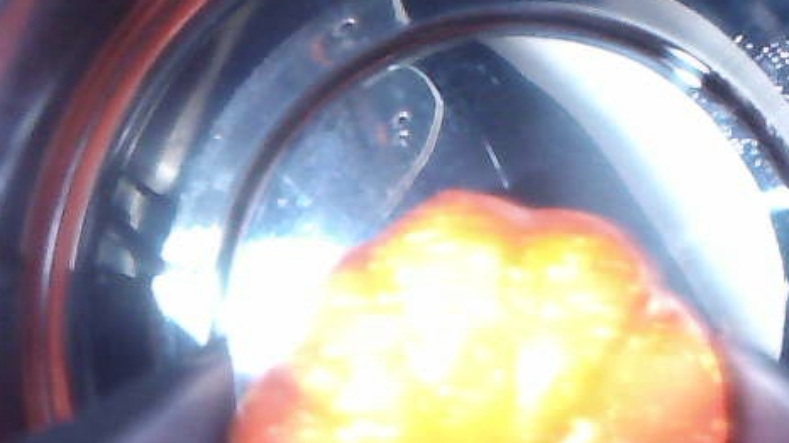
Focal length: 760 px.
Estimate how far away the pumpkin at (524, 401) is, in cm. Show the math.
Actual span ≈ 6.4 cm
Edge pixels: (242, 401), (727, 401)
Apparent span = 727 − 242 = 485 px
Depth = focal length × actual span ÷ apparent span = 760 × 6.4 ÷ 485 = 10.0 cm
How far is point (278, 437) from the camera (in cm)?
9.5
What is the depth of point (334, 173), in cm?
17.1
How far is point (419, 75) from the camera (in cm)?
17.2
